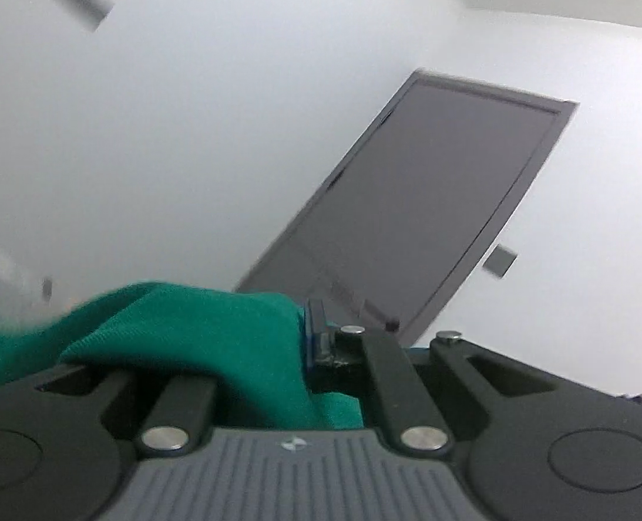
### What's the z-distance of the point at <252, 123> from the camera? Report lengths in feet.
6.1 feet.

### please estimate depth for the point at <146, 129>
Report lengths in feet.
5.3 feet.

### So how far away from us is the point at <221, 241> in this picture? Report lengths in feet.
6.7 feet.

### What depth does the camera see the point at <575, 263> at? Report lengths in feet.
4.2 feet.

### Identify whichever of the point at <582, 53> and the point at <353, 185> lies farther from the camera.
The point at <353, 185>.

